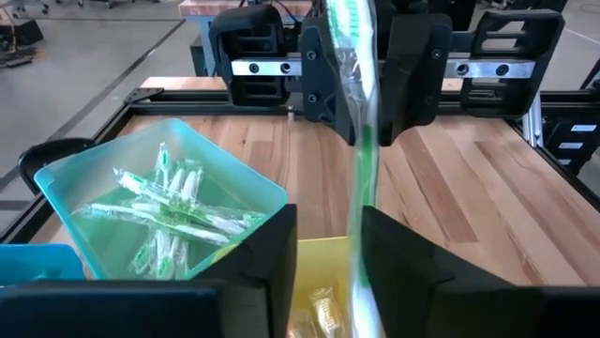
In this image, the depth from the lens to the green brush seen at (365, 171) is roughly 11.3 cm.
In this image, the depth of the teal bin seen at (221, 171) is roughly 40.8 cm.
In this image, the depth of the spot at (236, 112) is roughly 58.9 cm.
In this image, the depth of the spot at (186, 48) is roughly 343.1 cm.
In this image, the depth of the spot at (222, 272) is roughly 6.1 cm.
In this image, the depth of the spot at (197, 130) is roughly 55.0 cm.
